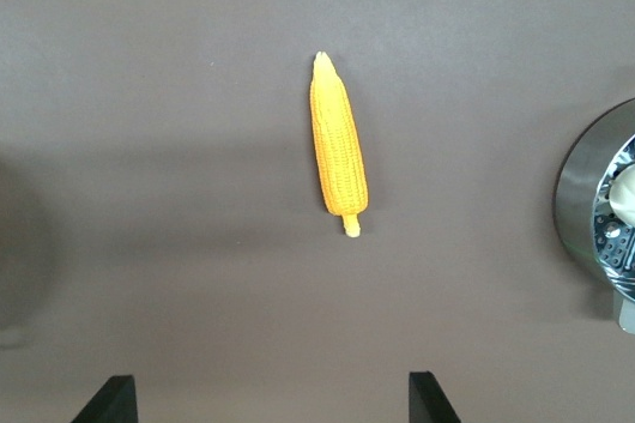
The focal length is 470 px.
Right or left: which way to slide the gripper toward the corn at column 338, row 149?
Right.
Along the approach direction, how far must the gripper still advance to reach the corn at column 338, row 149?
13.4 inches.
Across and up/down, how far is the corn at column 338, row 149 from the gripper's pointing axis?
Right 2.0 inches / up 3.4 inches.
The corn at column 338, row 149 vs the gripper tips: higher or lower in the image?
Higher.
